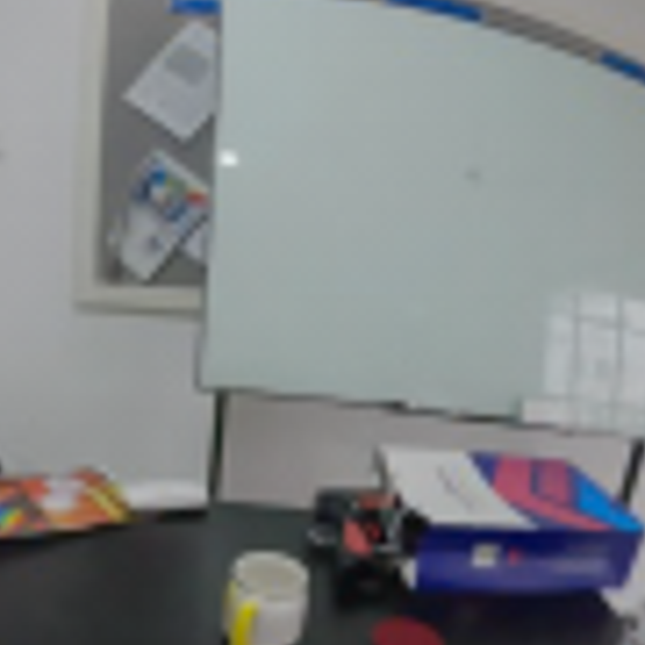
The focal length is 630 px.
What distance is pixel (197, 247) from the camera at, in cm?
163.0 cm.
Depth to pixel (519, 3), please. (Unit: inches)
64.6 in.
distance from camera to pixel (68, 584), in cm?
67.6 cm.
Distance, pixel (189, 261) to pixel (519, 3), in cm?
129.1 cm.
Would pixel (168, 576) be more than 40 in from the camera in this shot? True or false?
False.
